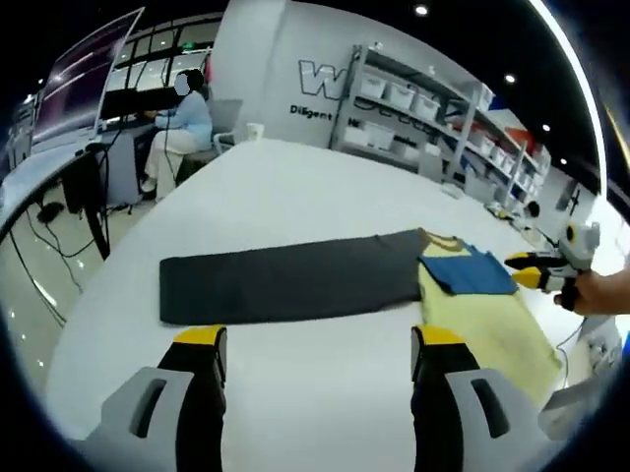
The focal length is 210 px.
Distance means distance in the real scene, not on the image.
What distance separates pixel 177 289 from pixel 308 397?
156mm

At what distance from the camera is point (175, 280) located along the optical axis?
0.175 meters

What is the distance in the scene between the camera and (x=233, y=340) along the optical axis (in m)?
0.149

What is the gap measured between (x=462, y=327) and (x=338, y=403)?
0.642 feet

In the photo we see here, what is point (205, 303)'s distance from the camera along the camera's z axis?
168mm

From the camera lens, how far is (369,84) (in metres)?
1.658

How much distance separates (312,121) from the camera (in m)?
2.326

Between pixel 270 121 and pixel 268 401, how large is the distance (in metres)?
2.667

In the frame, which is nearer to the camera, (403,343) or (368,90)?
(403,343)

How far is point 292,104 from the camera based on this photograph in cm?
217.7

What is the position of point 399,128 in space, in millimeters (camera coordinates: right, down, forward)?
(1086, -1444, 2416)

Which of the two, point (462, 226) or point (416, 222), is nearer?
point (416, 222)

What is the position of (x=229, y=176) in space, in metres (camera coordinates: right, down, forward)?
(-0.202, -0.133, 0.432)

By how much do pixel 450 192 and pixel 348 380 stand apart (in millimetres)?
1086

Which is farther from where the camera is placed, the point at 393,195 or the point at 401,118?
the point at 401,118

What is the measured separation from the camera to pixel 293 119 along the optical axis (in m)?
2.284

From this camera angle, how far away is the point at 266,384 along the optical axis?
0.125 metres

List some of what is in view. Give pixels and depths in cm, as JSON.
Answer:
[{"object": "yellow garment", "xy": [482, 324], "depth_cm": 21.7}, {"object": "white table", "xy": [295, 177], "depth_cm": 51.1}, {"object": "brown neckline", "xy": [441, 241], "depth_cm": 40.3}, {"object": "long dark grey strip", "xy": [285, 280], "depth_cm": 22.3}, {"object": "person", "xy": [182, 128], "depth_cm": 134.1}, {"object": "small white cup", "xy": [255, 130], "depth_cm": 76.7}]
